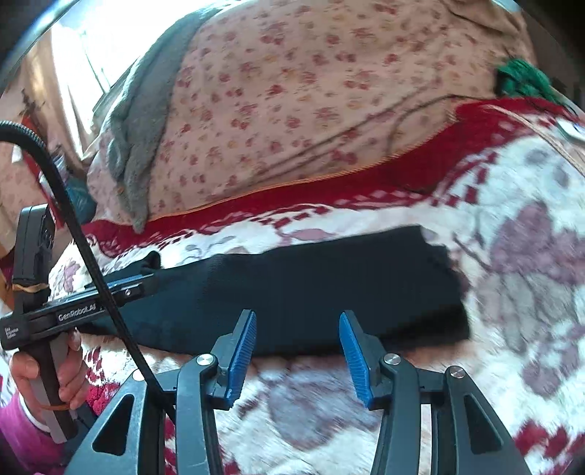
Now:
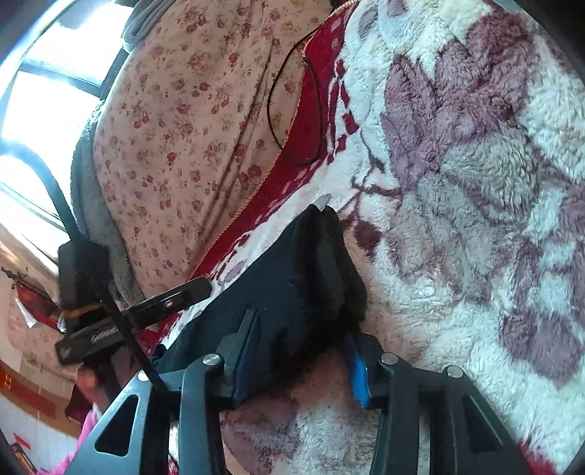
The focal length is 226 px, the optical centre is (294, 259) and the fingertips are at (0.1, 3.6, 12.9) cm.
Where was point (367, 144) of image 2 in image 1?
[478, 221]
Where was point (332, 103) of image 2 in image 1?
[463, 169]
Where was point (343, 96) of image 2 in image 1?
[480, 176]
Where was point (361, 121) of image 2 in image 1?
[484, 204]
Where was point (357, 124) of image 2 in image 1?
[477, 201]
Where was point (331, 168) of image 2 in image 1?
[435, 212]
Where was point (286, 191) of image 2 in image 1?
[380, 197]
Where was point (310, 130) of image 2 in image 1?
[425, 169]
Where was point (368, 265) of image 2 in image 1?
[462, 301]
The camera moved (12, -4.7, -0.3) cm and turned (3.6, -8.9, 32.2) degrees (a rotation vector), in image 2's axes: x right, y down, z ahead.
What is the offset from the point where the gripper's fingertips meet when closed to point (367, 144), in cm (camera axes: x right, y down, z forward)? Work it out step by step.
Same point in image 1: (478, 221)
Lens distortion: too large to triangulate
Depth ~ 16.8 cm
Right of the camera ~ 6.2 cm
Down from the camera ~ -9.8 cm
From the fingertips = (right, down, depth) - fingertips = (6.2, -9.8, 16.8) - (0.1, 3.6, 12.9) = (6.1, -13.4, 3.9) cm
Between the fingers? no
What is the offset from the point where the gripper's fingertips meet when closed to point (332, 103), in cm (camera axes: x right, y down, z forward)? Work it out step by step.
Same point in image 1: (463, 169)
Lens distortion: too large to triangulate
Depth ~ 20.4 cm
Right of the camera ~ 4.2 cm
Down from the camera ~ -17.3 cm
From the fingertips = (right, down, depth) - fingertips = (4.2, -17.3, 20.4) - (0.1, 3.6, 12.9) = (4.1, -20.9, 7.5) cm
Between the fingers? no
